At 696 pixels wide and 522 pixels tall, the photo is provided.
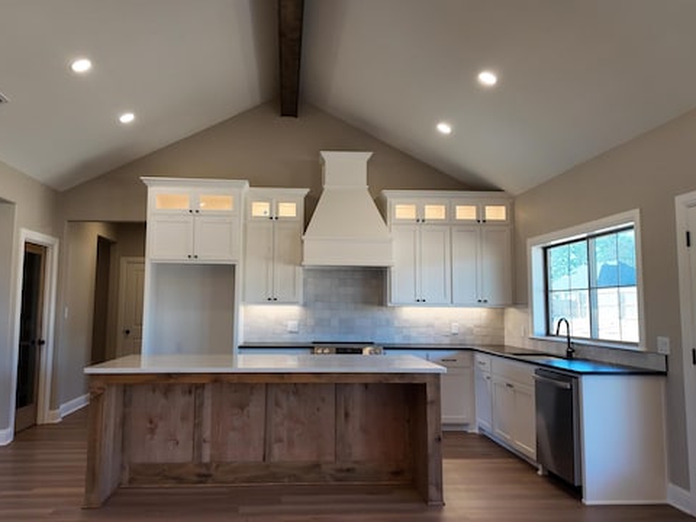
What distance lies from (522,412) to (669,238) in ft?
6.02

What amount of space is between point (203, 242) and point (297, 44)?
2.28 m

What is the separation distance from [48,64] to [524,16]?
3383 mm

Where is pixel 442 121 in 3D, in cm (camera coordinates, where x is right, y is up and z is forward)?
(93, 138, 507)

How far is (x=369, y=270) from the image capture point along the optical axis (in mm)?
6075

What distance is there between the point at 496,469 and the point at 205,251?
3.49m

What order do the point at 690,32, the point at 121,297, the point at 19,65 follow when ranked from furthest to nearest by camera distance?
the point at 121,297, the point at 19,65, the point at 690,32

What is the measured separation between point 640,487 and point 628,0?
3.10 m

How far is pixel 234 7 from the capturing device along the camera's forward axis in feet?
13.0

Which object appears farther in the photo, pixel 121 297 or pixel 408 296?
pixel 121 297

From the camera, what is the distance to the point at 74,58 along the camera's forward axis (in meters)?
3.73

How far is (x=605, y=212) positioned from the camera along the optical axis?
4.21 m

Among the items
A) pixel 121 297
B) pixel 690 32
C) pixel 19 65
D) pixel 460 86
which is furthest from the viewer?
pixel 121 297

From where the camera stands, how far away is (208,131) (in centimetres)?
599

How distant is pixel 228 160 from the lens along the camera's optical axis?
5985mm

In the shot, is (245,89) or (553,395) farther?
(245,89)

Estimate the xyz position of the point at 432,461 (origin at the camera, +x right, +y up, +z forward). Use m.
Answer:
(0.56, -1.35, 3.44)

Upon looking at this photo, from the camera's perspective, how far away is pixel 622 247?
4.17 metres

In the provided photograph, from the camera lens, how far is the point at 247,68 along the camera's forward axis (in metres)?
5.06

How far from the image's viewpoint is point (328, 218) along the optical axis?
550cm

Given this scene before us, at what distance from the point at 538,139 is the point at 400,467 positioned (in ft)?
9.89

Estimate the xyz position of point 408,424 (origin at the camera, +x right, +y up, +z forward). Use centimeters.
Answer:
(44, -122, 382)

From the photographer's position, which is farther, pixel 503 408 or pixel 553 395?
pixel 503 408
